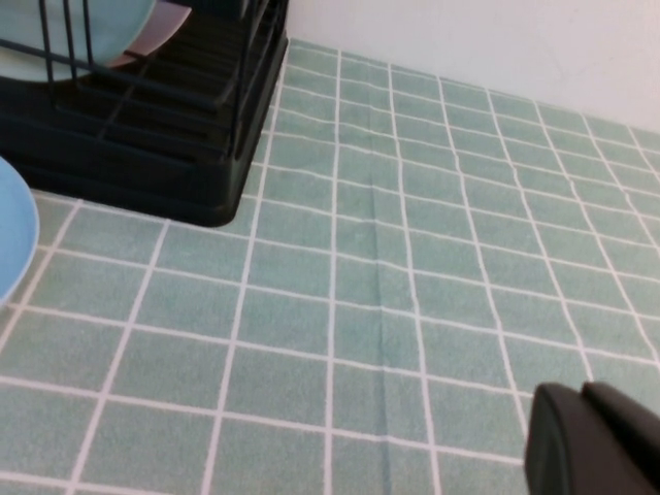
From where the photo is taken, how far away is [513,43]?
0.594m

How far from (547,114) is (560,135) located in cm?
3.6

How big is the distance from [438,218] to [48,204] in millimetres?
247

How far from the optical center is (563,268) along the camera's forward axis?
16.67 inches

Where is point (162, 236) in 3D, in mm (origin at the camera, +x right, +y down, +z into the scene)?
(-89, -10, 350)

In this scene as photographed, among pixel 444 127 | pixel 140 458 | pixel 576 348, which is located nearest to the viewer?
pixel 140 458

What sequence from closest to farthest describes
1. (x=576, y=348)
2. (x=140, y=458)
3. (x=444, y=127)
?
(x=140, y=458) < (x=576, y=348) < (x=444, y=127)

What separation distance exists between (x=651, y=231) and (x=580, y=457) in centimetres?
46.4

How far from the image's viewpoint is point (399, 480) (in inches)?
10.71

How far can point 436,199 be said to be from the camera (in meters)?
0.451

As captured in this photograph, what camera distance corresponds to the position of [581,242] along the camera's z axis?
0.453 m

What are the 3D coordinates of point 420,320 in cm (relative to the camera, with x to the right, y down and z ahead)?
(5.5, 3.7, 35.0)

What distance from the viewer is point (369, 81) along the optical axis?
0.571 meters

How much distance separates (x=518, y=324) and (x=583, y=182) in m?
0.214

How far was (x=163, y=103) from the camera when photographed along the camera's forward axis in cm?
40.6

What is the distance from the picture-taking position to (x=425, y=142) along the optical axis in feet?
1.675

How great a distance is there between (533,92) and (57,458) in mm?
548

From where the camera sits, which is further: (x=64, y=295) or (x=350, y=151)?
(x=350, y=151)

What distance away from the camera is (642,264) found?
451mm

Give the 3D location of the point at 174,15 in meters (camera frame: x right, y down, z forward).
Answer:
(-0.097, -0.158, 0.414)

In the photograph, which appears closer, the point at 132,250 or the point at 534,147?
the point at 132,250

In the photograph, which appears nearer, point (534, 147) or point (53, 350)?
point (53, 350)

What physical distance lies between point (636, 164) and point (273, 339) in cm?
42.6
